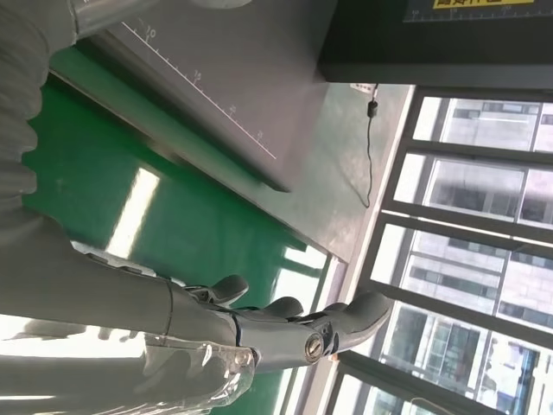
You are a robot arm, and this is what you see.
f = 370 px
Is point (519, 49) or is point (246, 192) the farther one from the camera? Point (246, 192).
What is the distance between the camera and point (535, 27)? A rough figure will do. 32 cm.
What's the camera depth reading for point (317, 301)? A rough figure will do. 69 cm.
